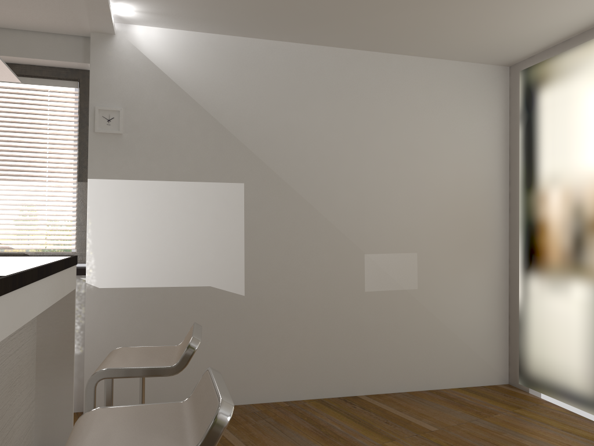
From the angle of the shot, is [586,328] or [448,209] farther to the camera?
[448,209]

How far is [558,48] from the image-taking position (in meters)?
3.95

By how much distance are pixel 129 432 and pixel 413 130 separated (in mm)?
3450

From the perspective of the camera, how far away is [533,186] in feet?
13.6

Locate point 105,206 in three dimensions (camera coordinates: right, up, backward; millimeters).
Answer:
(-1341, 116, -3598)

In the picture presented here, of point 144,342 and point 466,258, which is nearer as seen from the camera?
point 144,342

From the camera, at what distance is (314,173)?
4006 mm

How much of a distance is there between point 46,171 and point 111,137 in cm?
60

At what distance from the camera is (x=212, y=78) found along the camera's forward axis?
3810 millimetres

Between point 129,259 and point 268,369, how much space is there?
4.31 feet

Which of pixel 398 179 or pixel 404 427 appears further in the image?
pixel 398 179

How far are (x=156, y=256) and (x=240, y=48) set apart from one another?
5.47 feet

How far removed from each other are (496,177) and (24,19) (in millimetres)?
3788

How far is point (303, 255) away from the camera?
397 centimetres

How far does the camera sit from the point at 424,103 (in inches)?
168

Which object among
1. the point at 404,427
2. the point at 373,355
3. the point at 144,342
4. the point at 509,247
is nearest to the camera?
the point at 404,427

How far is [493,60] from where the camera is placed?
4.34m

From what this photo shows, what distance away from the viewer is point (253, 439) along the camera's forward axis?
3194 millimetres

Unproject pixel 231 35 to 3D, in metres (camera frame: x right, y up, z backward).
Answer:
(-0.49, 1.40, -3.84)

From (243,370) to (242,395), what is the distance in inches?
7.3

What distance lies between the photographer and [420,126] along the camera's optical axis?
14.0 ft

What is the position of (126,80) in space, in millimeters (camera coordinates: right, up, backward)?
(-1208, 1010, -3650)

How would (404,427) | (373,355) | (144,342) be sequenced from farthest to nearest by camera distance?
(373,355) > (144,342) > (404,427)
